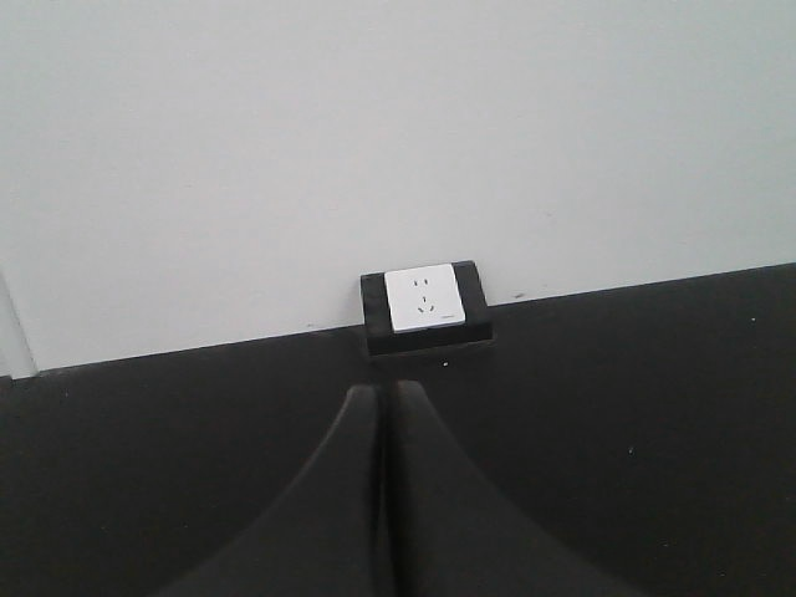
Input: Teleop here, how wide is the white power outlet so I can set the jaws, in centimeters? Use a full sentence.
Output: The width of the white power outlet is 8.5 centimetres.
